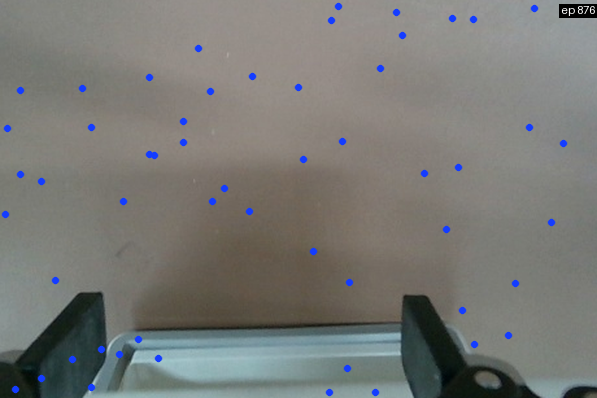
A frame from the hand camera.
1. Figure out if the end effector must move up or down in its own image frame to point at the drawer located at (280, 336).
Down, in its own frame.
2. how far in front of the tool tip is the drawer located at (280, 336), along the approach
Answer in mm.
Something like 235 mm.
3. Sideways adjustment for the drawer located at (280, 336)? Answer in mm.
It comes to 7 mm to the right.
